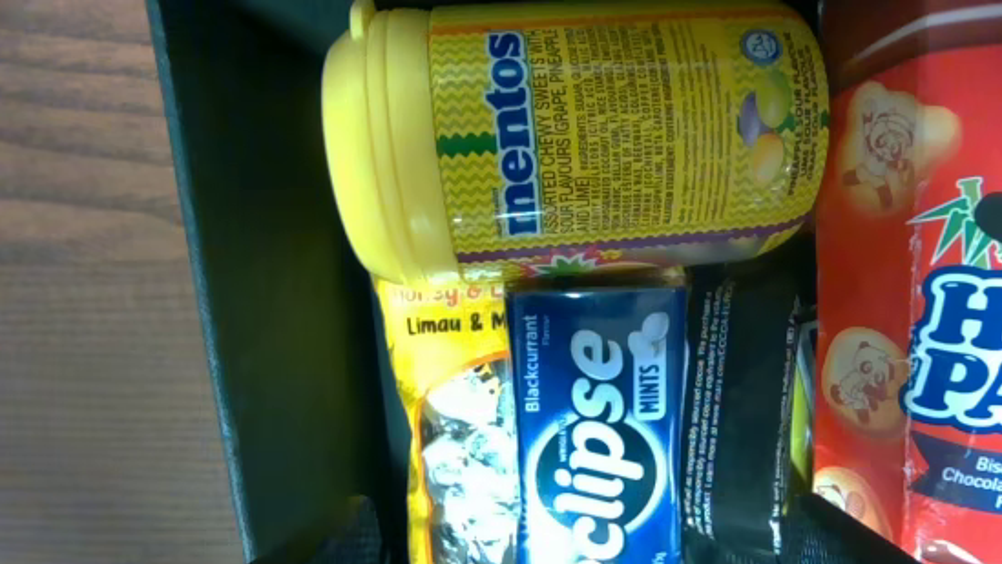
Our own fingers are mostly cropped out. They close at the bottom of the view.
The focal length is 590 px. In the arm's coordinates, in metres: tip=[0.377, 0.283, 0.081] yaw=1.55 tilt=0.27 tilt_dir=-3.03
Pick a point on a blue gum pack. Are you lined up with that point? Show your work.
Blue gum pack: at (601, 336)
Going straight down, the gripper lands at: (579, 461)
Gap right in the image ≈ 0.004 m
Gap up in the image ≈ 0.028 m
Image right, in the arm's axes = (cos(yaw), sin(yaw)) = (cos(1.55), sin(1.55)) = (0.021, 1.000)
Image up, in the arm's axes = (-sin(yaw), cos(yaw)) = (-1.000, 0.021)
Move = gap right * image right + gap up * image up = 0.004 * (0.021, 1.000) + 0.028 * (-1.000, 0.021) = (-0.028, 0.005) m
Target = tip + move = (0.377, 0.283) + (-0.028, 0.005) = (0.349, 0.288) m
Length of the move = sqrt((-0.028)^2 + 0.005^2) = 0.028 m
Lined up (within 0.02 m)? 0.028 >= 0.02, so no
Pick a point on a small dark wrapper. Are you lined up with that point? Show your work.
Small dark wrapper: at (747, 294)
Going straight down, the gripper lands at: (579, 461)
Gap right in the image ≈ 0.037 m
Gap up in the image ≈ 0.036 m
Image right, in the arm's axes = (cos(yaw), sin(yaw)) = (cos(1.55), sin(1.55)) = (0.021, 1.000)
Image up, in the arm's axes = (-sin(yaw), cos(yaw)) = (-1.000, 0.021)
Move = gap right * image right + gap up * image up = 0.037 * (0.021, 1.000) + 0.036 * (-1.000, 0.021) = (-0.035, 0.038) m
Target = tip + move = (0.377, 0.283) + (-0.035, 0.038) = (0.342, 0.321) m
Length of the move = sqrt((-0.035)^2 + 0.038^2) = 0.052 m
Lined up (within 0.02 m)? 0.052 >= 0.02, so no
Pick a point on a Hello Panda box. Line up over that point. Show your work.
Hello Panda box: at (990, 420)
Going straight down, the gripper lands at: (579, 461)
Gap right in the image ≈ 0.071 m
Gap up in the image ≈ 0.018 m
Image right, in the arm's axes = (cos(yaw), sin(yaw)) = (cos(1.55), sin(1.55)) = (0.021, 1.000)
Image up, in the arm's axes = (-sin(yaw), cos(yaw)) = (-1.000, 0.021)
Move = gap right * image right + gap up * image up = 0.071 * (0.021, 1.000) + 0.018 * (-1.000, 0.021) = (-0.017, 0.071) m
Target = tip + move = (0.377, 0.283) + (-0.017, 0.071) = (0.360, 0.354) m
Length of the move = sqrt((-0.017)^2 + 0.071^2) = 0.073 m
Already lined up (within 0.02 m)? 0.073 >= 0.02, so no
